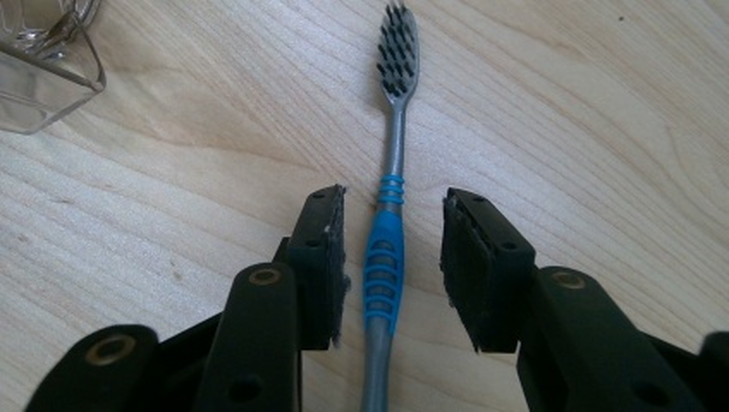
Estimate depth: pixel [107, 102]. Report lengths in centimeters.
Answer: Around 12 cm.
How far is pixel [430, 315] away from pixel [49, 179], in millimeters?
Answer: Roughly 131 mm.
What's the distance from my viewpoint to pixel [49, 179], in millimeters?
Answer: The camera is 116 mm from pixel [49, 179].
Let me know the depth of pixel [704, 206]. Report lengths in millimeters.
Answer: 146 mm or so.
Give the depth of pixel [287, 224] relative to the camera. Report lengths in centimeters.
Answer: The camera is 12 cm from pixel [287, 224].
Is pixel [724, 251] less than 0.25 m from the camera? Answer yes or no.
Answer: Yes
